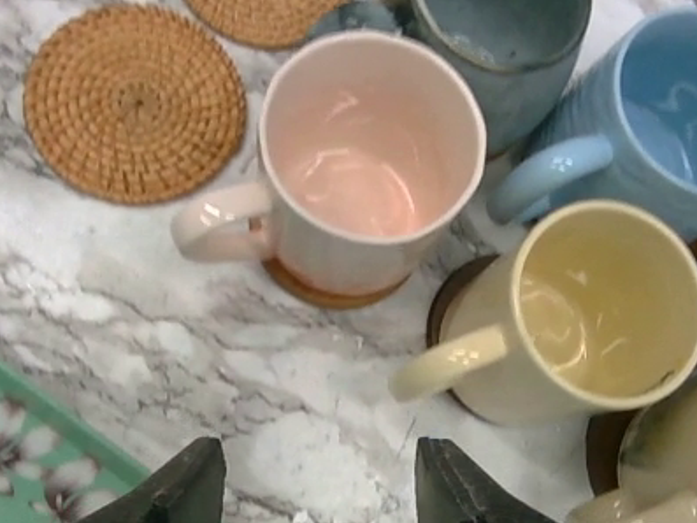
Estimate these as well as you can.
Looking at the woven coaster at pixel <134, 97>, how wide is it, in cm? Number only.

10.7

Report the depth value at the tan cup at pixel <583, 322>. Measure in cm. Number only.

34.6

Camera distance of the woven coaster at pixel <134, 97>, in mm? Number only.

344

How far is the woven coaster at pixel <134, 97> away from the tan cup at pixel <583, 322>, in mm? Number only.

252

